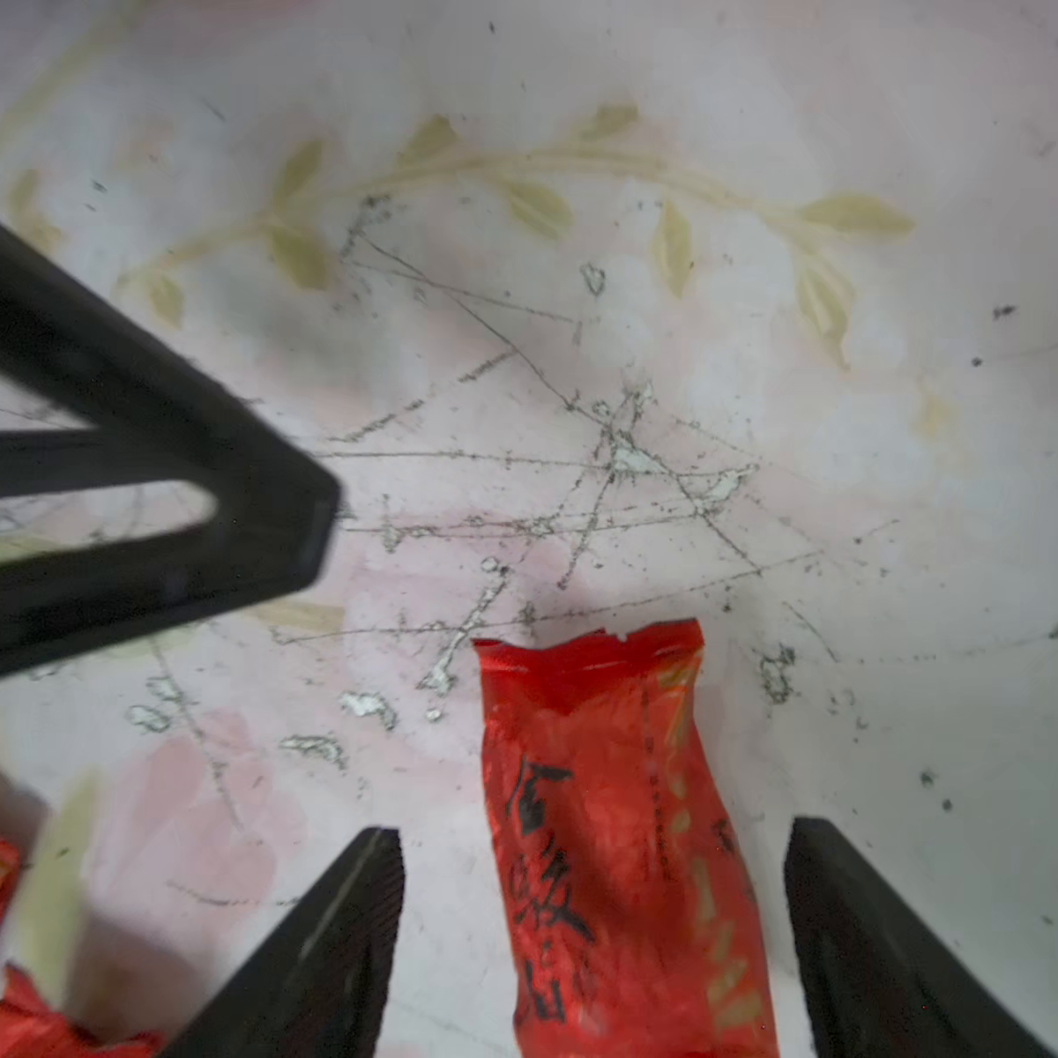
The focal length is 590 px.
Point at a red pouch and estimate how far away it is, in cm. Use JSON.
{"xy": [629, 897], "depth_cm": 11.9}
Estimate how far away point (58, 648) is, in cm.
6.1
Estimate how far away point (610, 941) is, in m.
0.118
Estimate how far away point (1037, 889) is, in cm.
13.0
